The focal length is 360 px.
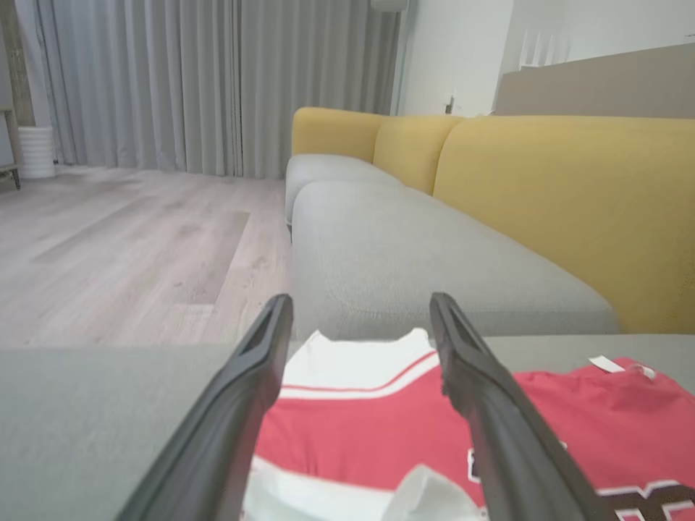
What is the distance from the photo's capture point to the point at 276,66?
321.4 centimetres

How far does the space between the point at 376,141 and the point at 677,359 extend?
245.8 cm

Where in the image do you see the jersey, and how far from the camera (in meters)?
(359, 428), 0.239 meters

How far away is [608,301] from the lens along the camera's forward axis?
684mm

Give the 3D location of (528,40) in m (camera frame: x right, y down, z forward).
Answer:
(0.832, -1.011, 1.601)

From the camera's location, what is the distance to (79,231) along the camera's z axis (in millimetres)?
1644

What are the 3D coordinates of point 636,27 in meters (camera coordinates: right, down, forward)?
(1.090, -0.882, 1.272)

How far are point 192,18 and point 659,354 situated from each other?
3.75 m

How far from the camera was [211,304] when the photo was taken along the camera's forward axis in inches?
45.00

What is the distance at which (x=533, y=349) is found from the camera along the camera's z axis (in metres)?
0.38

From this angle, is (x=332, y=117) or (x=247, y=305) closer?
(x=247, y=305)

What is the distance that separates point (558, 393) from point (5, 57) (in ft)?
11.52

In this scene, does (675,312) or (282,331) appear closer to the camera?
(282,331)

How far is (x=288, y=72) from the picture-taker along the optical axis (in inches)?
127.87

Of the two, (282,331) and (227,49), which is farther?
(227,49)

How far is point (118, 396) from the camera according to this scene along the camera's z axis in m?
0.27

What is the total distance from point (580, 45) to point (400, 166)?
0.98 metres

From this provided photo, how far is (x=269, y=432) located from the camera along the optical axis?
23.5cm
